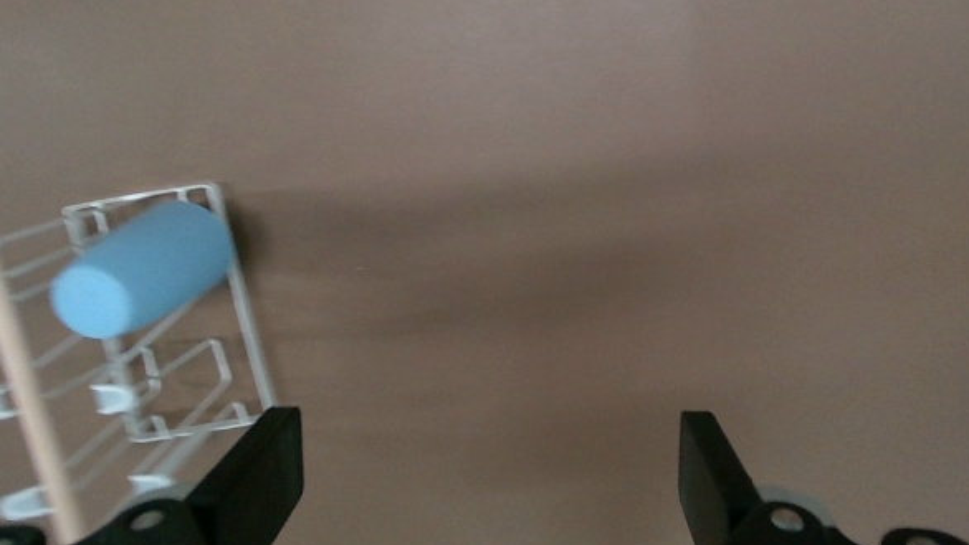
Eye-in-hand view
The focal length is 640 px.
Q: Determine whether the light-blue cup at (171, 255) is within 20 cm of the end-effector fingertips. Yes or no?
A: No
